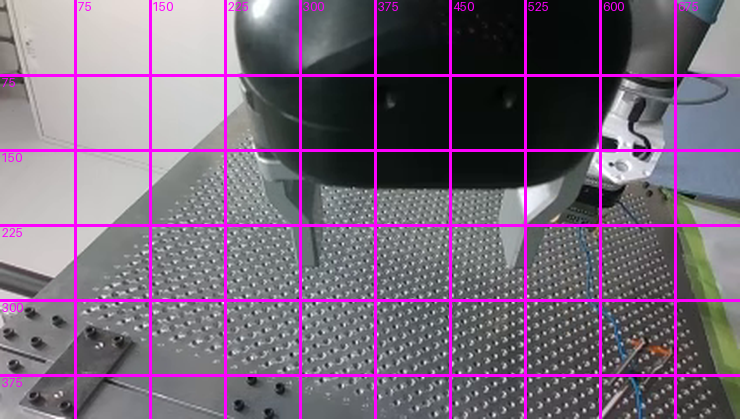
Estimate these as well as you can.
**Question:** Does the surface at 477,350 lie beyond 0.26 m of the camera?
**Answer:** Yep

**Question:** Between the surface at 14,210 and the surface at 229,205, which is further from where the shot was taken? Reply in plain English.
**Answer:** My answer is the surface at 14,210.

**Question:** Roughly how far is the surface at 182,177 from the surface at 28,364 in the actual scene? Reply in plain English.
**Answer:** That's roughly 0.346 m.

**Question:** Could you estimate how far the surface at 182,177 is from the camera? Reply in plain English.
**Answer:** It's about 0.783 m away.

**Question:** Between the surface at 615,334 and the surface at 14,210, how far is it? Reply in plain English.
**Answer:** 1.710 m

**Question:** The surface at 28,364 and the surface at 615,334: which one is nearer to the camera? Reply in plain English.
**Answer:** The surface at 28,364, I think.

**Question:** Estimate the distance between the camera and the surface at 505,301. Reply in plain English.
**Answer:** Roughly 0.698 m from the viewpoint.

